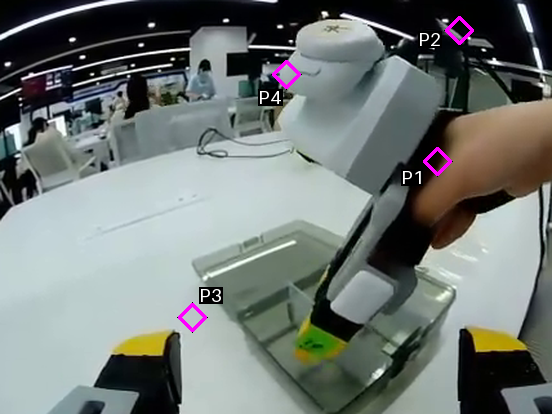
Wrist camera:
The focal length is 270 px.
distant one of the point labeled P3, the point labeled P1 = the point labeled P3
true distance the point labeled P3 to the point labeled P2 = 609 cm
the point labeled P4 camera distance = 11 cm
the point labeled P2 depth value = 360 cm
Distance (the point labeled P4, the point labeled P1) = 8 cm
